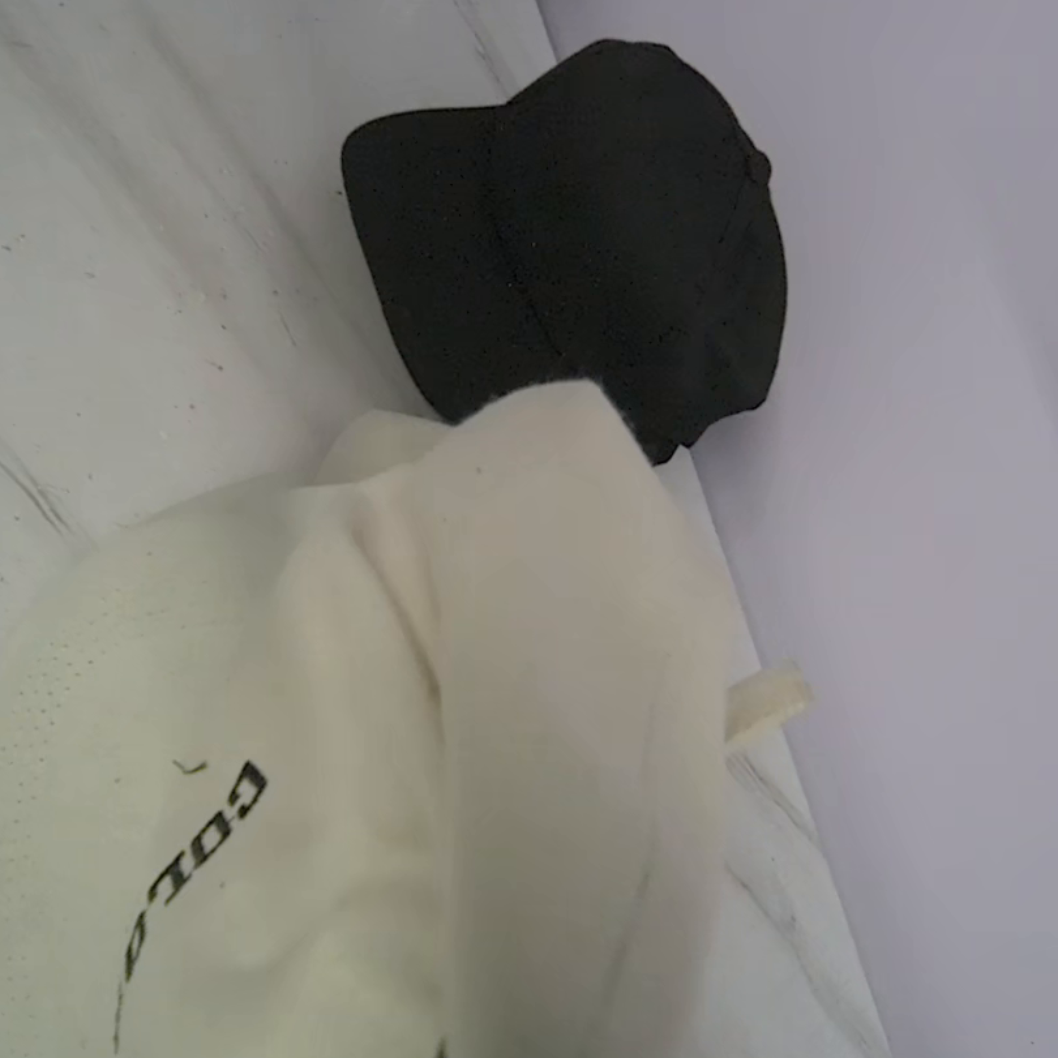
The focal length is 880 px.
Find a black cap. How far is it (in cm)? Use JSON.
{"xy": [564, 219], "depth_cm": 42.9}
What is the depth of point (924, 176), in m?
0.481
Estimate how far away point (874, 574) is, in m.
0.523
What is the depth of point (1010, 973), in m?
0.487
